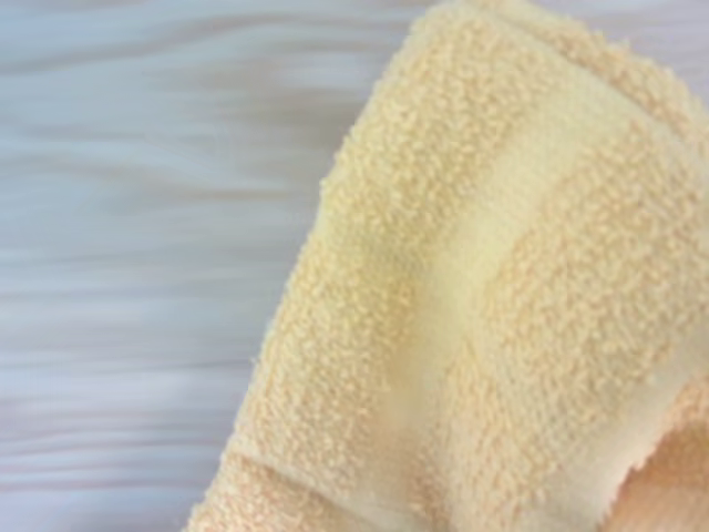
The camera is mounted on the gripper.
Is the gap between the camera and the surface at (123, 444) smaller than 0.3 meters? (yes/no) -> Yes
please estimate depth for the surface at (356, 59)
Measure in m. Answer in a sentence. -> Measured from the camera, the surface at (356, 59) is 0.136 meters away.
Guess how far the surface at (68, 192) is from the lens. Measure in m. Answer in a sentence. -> The surface at (68, 192) lies at roughly 0.139 meters from the camera.
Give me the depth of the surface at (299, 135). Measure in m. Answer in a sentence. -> The scene depth at the surface at (299, 135) is 0.136 meters.
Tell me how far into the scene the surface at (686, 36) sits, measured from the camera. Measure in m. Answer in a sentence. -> The surface at (686, 36) has a depth from the camera of 0.130 meters.
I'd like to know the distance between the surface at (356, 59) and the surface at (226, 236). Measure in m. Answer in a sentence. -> The real-world distance between the surface at (356, 59) and the surface at (226, 236) is approximately 0.045 meters.
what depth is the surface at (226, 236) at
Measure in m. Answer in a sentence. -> Along the camera's viewing axis, the surface at (226, 236) is 0.138 meters out.
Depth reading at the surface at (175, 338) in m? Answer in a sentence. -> Looking through the camera, the surface at (175, 338) is about 0.140 meters away.
